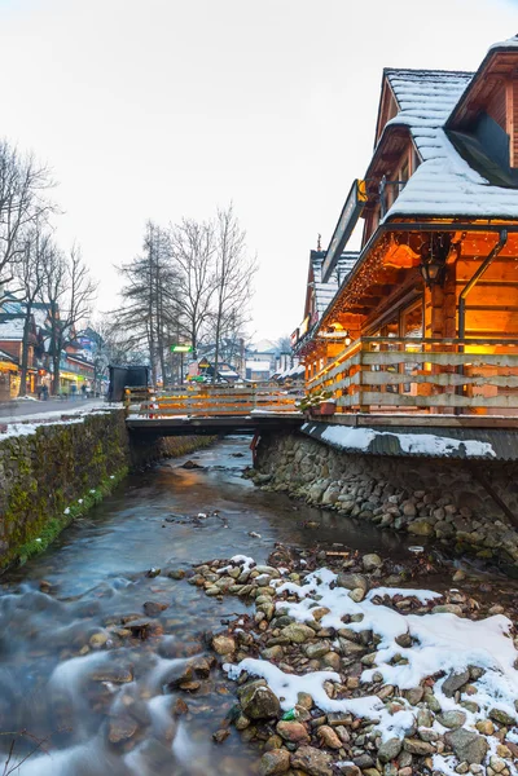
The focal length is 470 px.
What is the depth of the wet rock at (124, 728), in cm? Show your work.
Opposite edges: (107, 729), (138, 729)
Actual size ≈ 26.9 cm
Size in the image = 138 − 107 = 31 px
Distance from the camera = focal length × actual size ÷ size in the image = 470 × 26.9 ÷ 31 = 407.8 cm
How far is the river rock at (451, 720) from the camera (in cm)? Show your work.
Opposite edges: (437, 720), (465, 715)
Actual size ≈ 23.2 cm
Size in the image = √((465 − 437)² + (720 − 715)²) = 28 px
Distance from the camera = focal length × actual size ÷ size in the image = 470 × 23.2 ÷ 28 = 389.4 cm
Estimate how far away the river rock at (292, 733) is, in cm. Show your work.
Opposite edges: (276, 731), (308, 731)
Actual size ≈ 25.8 cm
Size in the image = 308 − 276 = 32 px
Distance from the camera = focal length × actual size ÷ size in the image = 470 × 25.8 ÷ 32 = 378.9 cm
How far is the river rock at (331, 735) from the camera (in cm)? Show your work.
Opposite edges: (321, 725), (337, 749)
Actual size ≈ 23.0 cm
Size in the image = √((337 − 321)² + (749 − 725)²) = 29 px
Distance from the camera = focal length × actual size ÷ size in the image = 470 × 23.0 ÷ 29 = 372.8 cm
